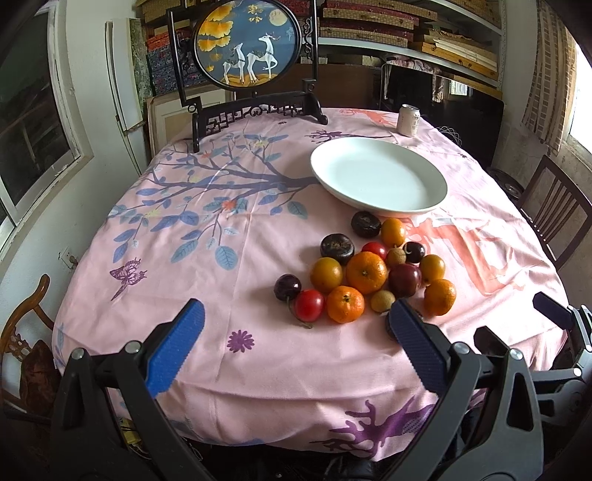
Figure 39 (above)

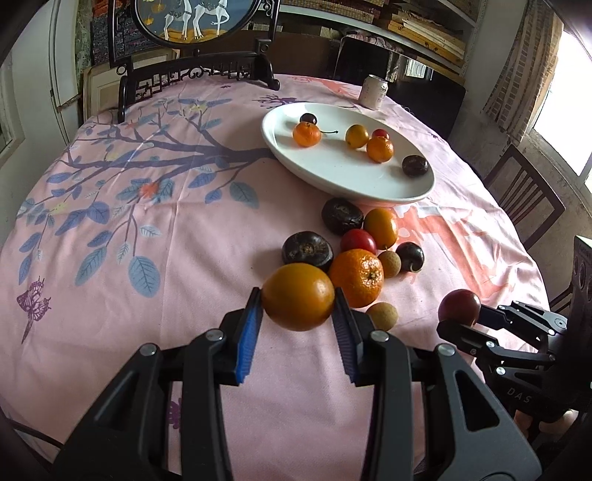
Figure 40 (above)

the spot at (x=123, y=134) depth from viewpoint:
28.3cm
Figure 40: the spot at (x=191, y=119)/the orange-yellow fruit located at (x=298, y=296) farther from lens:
the spot at (x=191, y=119)
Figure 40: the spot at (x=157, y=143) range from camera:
27.0cm
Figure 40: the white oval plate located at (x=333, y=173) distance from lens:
27.0cm
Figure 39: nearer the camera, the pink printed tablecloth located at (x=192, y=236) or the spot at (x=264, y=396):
the spot at (x=264, y=396)
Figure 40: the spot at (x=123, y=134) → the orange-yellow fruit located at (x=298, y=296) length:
40.9cm
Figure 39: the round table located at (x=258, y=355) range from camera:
19.0cm
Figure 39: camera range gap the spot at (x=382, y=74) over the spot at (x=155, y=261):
70.1cm
